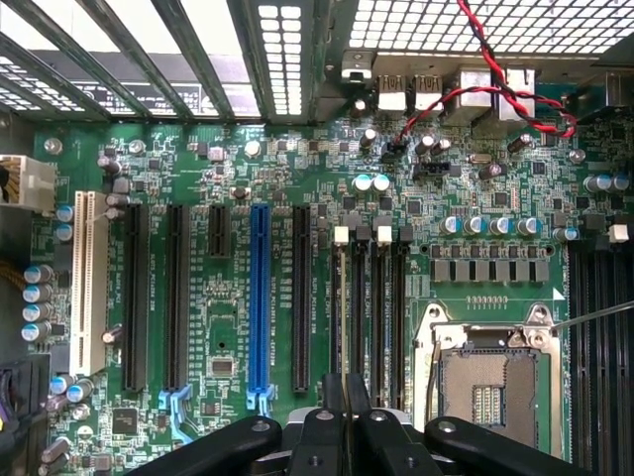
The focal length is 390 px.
Kindly provide the distance between the spot at pixel 503,311 and the green motherboard @ 232,327. Measure in mm. Answer: Straight line: 141 mm.
Using depth, how far is the spot at pixel 269,90 from the spot at pixel 93,318, in mm? Answer: 134 mm or so.
How far does the green motherboard @ 232,327 lie from the point of view of this shot, in mm? Answer: It's 198 mm away.
Give an estimate of the distance between the spot at pixel 78,409 and the spot at pixel 271,297. Measure in mm. Answer: Best guess: 110 mm.
what is the distance from camera to the spot at pixel 503,311 minus the distance to the spot at pixel 269,90
Measure in mm. Answer: Just about 39 mm.
Give me the range from the camera to the spot at pixel 93,318. Measure in mm. Answer: Somewhere near 184 mm.
